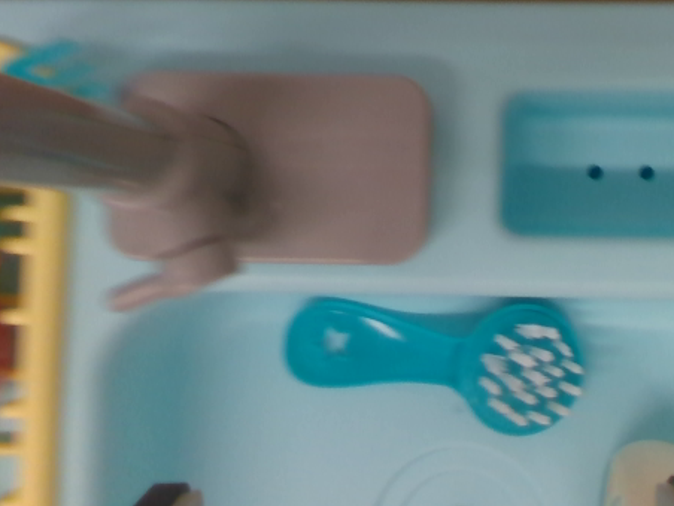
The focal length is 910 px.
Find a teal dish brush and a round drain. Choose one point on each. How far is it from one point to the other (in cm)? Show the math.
Teal dish brush: pixel (515, 367), depth ≈ 28.5 cm
Round drain: pixel (460, 493), depth ≈ 30.5 cm
Difference across the image ≈ 4.8 cm
Depth difference = 30.5 − 28.5 = 2.0 cm
Distance = √(difference across the image² + depth difference²) = √(4.8² + 2.0²) = 5.2 cm
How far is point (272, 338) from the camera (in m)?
0.305
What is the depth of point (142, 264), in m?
0.247
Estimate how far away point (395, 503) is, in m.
0.305
